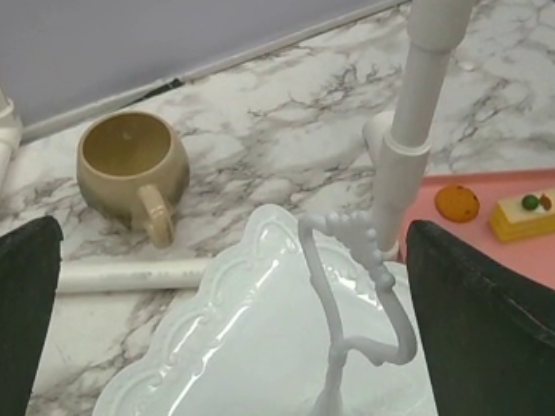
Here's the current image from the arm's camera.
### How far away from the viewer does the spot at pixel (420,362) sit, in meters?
In this image, the depth of the spot at pixel (420,362) is roughly 0.253 m.

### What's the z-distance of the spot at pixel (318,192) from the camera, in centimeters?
The camera sees the spot at pixel (318,192) at a depth of 63.1 cm.

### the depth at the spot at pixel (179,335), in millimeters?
From the lens, the spot at pixel (179,335) is about 253 mm away.

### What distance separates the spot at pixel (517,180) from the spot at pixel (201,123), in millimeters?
distance from the spot at pixel (517,180) to the spot at pixel (201,123) is roughly 338 mm

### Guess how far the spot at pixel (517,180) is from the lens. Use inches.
The z-distance from the camera to the spot at pixel (517,180) is 25.1 in.

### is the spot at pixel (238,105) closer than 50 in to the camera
yes

